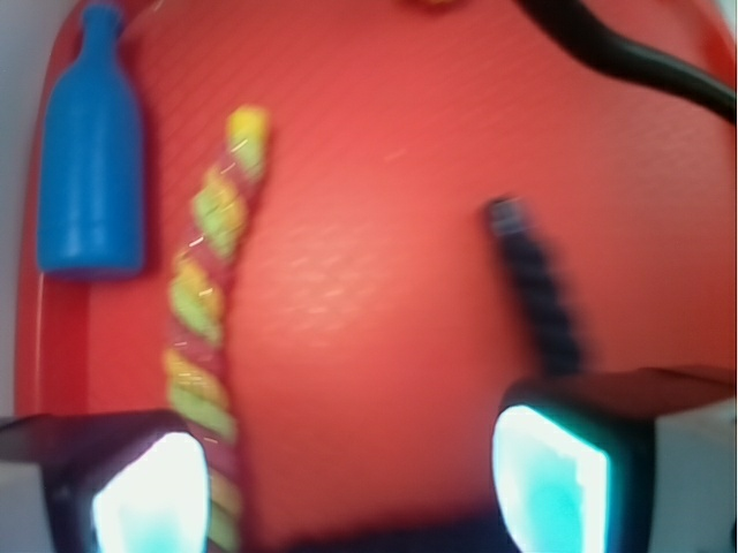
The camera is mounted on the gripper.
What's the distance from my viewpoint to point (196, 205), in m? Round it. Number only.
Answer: 0.13
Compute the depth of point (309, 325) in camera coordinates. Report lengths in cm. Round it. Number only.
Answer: 13
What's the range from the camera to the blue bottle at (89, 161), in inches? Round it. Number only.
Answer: 5
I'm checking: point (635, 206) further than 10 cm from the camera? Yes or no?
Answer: Yes.
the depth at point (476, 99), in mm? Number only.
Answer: 137
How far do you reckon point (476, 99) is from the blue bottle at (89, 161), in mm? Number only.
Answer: 137
